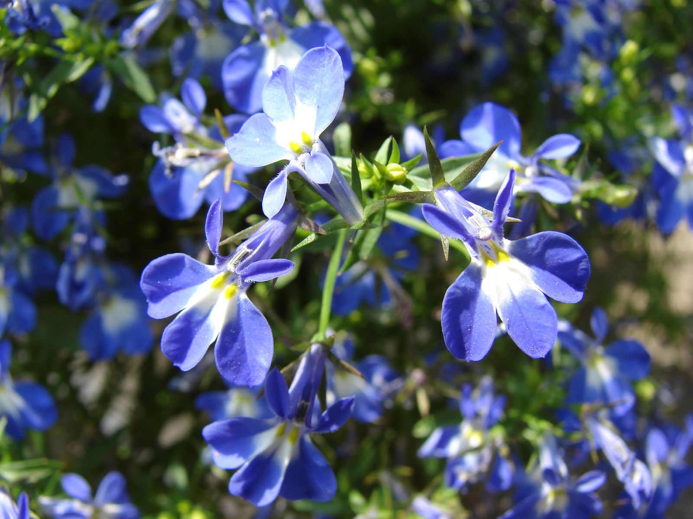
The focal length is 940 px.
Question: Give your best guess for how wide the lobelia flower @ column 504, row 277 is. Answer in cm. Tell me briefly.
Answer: Around 1.4 centimetres across.

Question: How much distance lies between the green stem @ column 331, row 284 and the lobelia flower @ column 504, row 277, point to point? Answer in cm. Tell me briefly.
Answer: Estimated: 2.0 centimetres.

